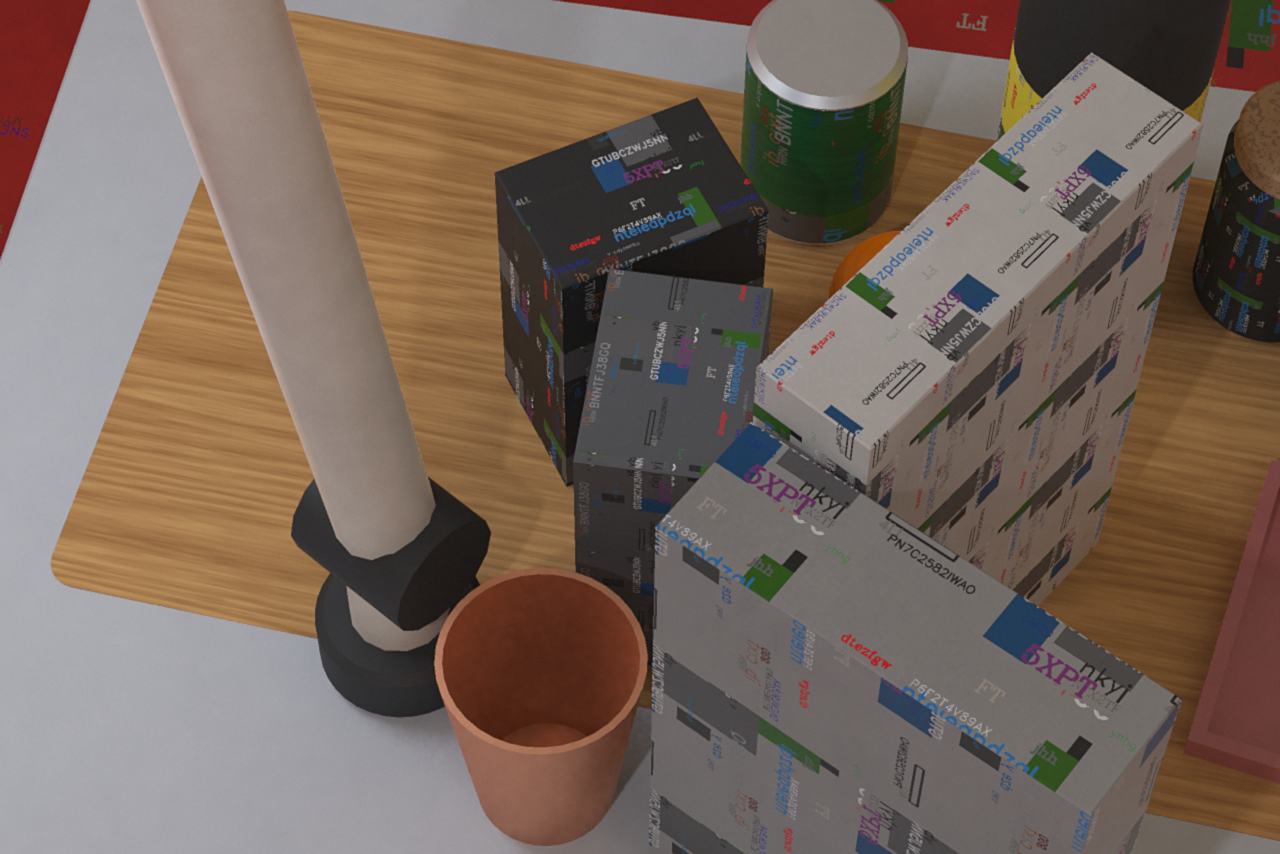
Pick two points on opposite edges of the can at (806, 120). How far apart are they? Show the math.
Real size ≈ 7.2 cm
Edges: (743, 117), (899, 125)
Apparent size = sqrt((899 - 743)^2 + (125 - 117)^2) = 156 px
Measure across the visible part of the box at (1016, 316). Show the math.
Real size ≈ 18.6 cm
Edges: (891, 511), (1158, 96)
Apparent size = sqrt((1158 - 891)^2 + (511 - 96)^2) = 493 px
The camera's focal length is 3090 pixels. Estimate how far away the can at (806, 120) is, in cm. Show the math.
Distance from the camera = focal length * real size / apparent size = 3090 * 7.2 / 156 = 142.6 cm
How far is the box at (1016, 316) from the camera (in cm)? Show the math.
Distance from the camera = focal length * real size / apparent size = 3090 * 18.6 / 493 = 116.6 cm
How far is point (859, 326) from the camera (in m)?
1.090
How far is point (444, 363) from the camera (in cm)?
144.5
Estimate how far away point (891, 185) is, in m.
1.483
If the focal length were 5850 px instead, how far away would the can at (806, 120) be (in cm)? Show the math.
Distance from the camera = focal length * real size / apparent size = 5850 * 7.2 / 156 = 270.0 cm
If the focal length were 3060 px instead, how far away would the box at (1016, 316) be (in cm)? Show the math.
Distance from the camera = focal length * real size / apparent size = 3060 * 18.6 / 493 = 115.4 cm
